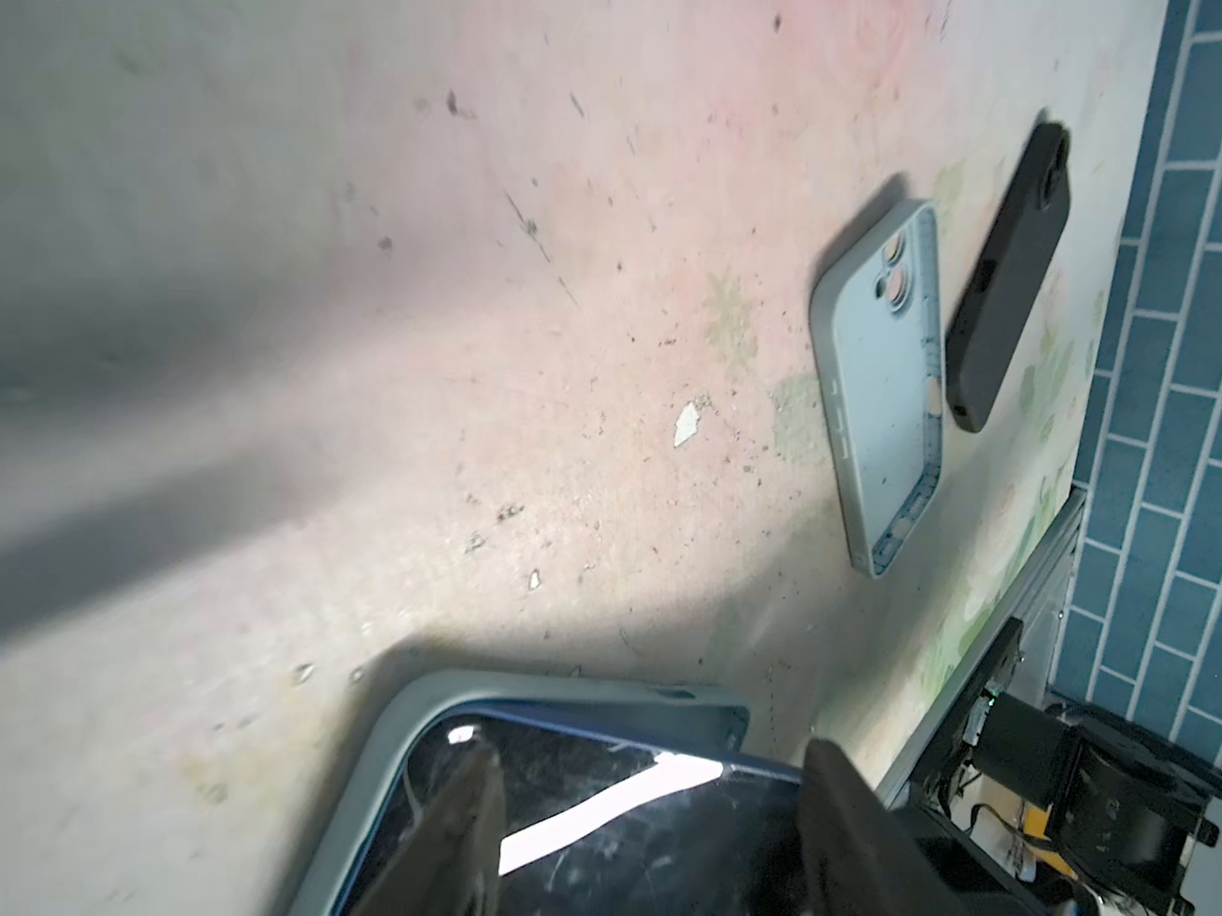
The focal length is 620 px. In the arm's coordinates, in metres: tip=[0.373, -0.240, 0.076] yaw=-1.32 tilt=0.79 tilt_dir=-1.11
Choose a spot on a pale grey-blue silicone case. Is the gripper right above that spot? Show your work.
Pale grey-blue silicone case: at (881, 360)
Spot straight below the gripper: (437, 591)
Offset right in the image ≈ 0.193 m
Offset up in the image ≈ 0.016 m
Image right, in the arm's axes = (cos(yaw), sin(yaw)) = (cos(-1.32), sin(-1.32)) = (0.248, -0.969)
Image up, in the arm's axes = (-sin(yaw), cos(yaw)) = (0.969, 0.248)
Move = offset right * image right + offset up * image up = 0.193 * (0.248, -0.969) + 0.016 * (0.969, 0.248) = (0.063, -0.183) m
Target = tip + move = (0.373, -0.240) + (0.063, -0.183) = (0.436, -0.423) m
Distance to move = sqrt(0.063^2 + (-0.183)^2) = 0.194 m
Lined up (within 0.02 m)? 0.194 >= 0.02, so no
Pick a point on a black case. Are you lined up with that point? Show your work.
Black case: at (1036, 205)
Spot straight below the gripper: (437, 591)
Offset right in the image ≈ 0.339 m
Offset up in the image ≈ 0.072 m
Image right, in the arm's axes = (cos(yaw), sin(yaw)) = (cos(-1.32), sin(-1.32)) = (0.248, -0.969)
Image up, in the arm's axes = (-sin(yaw), cos(yaw)) = (0.969, 0.248)
Move = offset right * image right + offset up * image up = 0.339 * (0.248, -0.969) + 0.072 * (0.969, 0.248) = (0.154, -0.311) m
Target = tip + move = (0.373, -0.240) + (0.154, -0.311) = (0.527, -0.551) m
Distance to move = sqrt(0.154^2 + (-0.311)^2) = 0.347 m
Lined up (within 0.02 m)? 0.347 >= 0.02, so no
